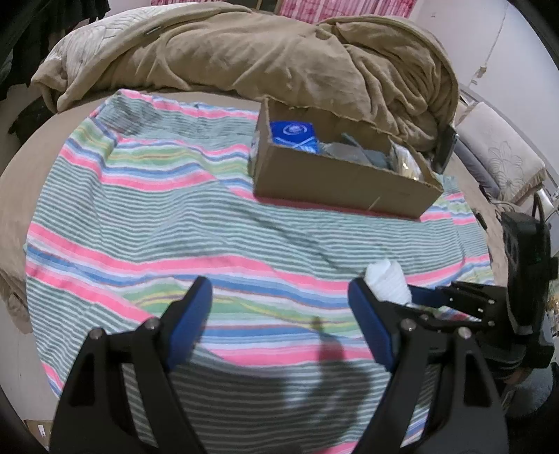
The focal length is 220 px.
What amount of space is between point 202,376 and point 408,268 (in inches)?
9.62

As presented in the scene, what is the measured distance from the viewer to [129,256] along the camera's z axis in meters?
0.158

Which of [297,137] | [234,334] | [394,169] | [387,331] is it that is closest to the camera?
[387,331]

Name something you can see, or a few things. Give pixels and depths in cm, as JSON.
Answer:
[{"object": "rumpled tan duvet", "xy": [279, 59], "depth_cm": 36.2}, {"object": "blue packet", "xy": [295, 134], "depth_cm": 21.0}]

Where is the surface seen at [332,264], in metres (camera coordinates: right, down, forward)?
(0.051, 0.036, 0.196)

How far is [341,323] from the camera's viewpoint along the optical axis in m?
0.161

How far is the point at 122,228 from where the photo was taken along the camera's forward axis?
168 millimetres

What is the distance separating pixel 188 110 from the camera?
0.278 m

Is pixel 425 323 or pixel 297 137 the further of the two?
pixel 297 137

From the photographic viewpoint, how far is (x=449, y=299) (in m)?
0.149

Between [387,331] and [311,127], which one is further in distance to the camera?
[311,127]

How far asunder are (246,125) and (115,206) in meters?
0.211

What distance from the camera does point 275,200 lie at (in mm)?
221

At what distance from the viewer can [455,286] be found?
6.18 inches

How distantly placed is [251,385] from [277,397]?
0.057 feet

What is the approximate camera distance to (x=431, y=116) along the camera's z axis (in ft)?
1.672

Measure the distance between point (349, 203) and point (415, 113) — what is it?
1.621 feet

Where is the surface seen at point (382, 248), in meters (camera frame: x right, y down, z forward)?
(0.117, 0.025, 0.219)
